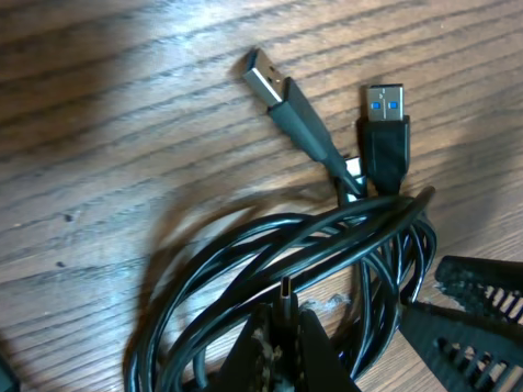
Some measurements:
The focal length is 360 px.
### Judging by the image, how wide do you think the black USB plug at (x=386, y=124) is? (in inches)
About 0.7 inches.

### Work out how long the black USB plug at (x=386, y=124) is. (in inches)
About 1.7 inches.

